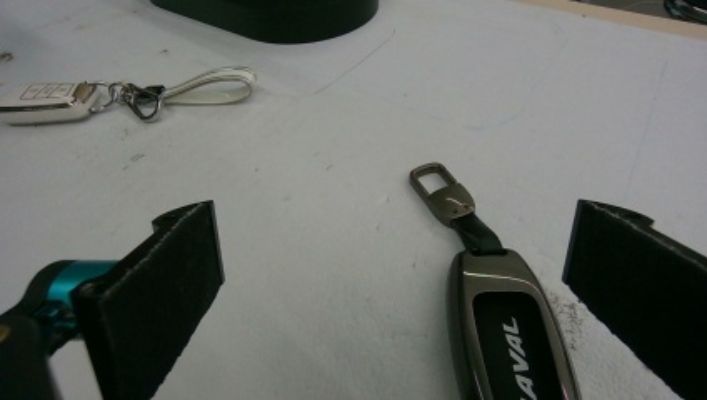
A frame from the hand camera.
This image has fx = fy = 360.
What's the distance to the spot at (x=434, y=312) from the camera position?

6.2 inches

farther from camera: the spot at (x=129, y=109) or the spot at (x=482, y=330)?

The spot at (x=129, y=109)

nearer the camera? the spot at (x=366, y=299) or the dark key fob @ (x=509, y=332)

The dark key fob @ (x=509, y=332)

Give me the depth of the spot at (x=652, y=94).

9.7 inches

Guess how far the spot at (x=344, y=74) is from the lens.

11.2 inches

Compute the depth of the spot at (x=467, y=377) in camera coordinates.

5.0 inches

